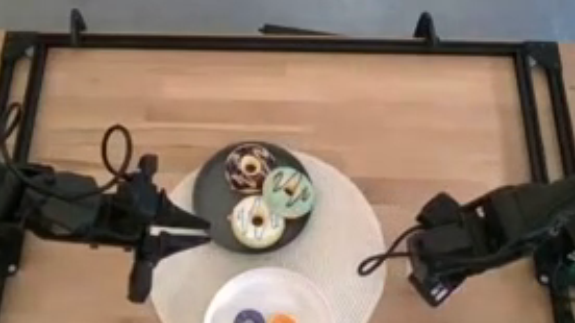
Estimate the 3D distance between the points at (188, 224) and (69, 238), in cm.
14.9
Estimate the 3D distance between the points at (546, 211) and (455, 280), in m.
0.217
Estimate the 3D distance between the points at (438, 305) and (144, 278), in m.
0.400
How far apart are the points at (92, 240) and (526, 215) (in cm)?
50.1
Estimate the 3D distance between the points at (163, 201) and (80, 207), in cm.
13.3
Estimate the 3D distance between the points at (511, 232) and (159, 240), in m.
0.409
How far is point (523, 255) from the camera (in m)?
0.753
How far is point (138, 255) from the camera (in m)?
0.800
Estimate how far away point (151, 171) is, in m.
0.832
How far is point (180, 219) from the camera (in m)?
0.842
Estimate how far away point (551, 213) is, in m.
0.732
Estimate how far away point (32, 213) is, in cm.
74.3
